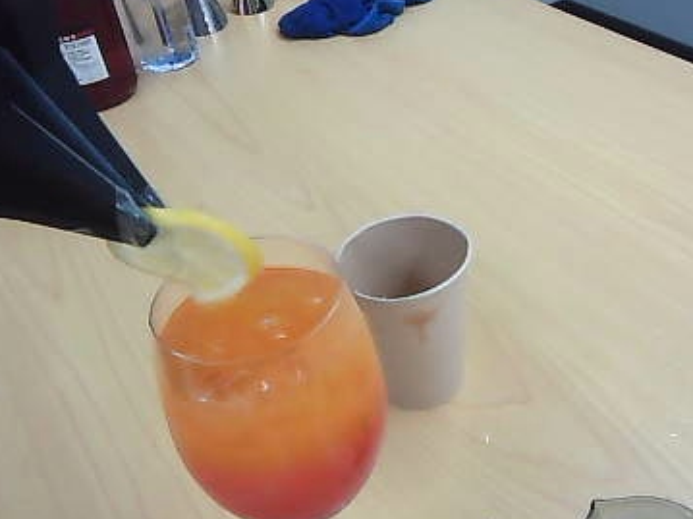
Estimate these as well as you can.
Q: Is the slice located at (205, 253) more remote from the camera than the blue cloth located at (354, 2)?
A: No
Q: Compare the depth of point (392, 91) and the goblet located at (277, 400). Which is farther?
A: Point (392, 91)
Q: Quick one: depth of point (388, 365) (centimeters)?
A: 48.4 cm
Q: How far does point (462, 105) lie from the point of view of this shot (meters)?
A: 0.791 m
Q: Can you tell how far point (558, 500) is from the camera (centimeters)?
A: 44.3 cm
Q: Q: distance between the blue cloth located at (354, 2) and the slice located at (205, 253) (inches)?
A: 28.5 in
